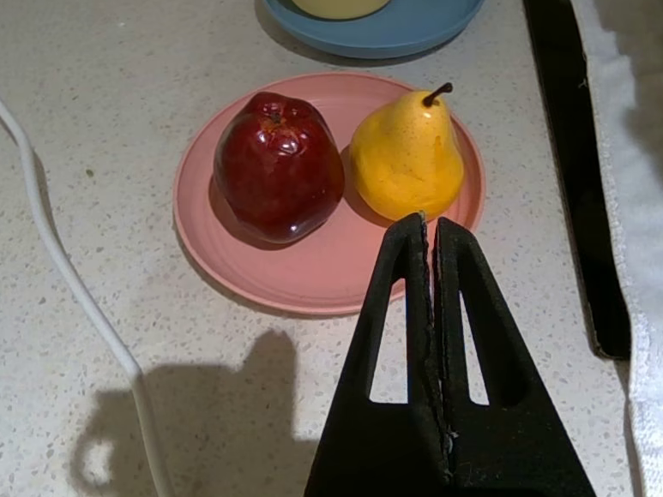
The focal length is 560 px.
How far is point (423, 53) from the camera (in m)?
0.473
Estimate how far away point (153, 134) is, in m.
0.416
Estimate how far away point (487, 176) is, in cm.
40.1
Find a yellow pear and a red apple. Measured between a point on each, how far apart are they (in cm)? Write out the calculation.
Yellow pear: pixel (409, 160), depth ≈ 31.6 cm
Red apple: pixel (279, 169), depth ≈ 29.8 cm
Difference in the image plane ≈ 7.1 cm
Depth difference = 31.6 - 29.8 = 1.8 cm
Straight-line distance = √(difference in the image plane² + depth difference²) = √(7.1² + 1.8²) = 7.3 cm
